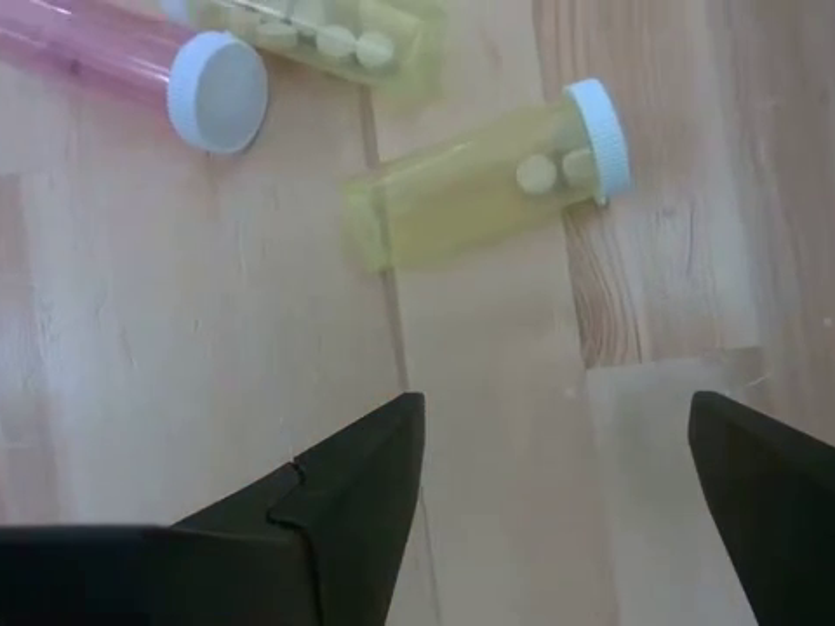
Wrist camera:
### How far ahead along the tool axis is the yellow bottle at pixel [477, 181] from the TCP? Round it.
~0.05 meters

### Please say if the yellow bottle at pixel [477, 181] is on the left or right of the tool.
left

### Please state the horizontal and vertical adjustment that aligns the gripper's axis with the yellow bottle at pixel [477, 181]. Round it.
0.02 meters to the left; 0.04 meters up

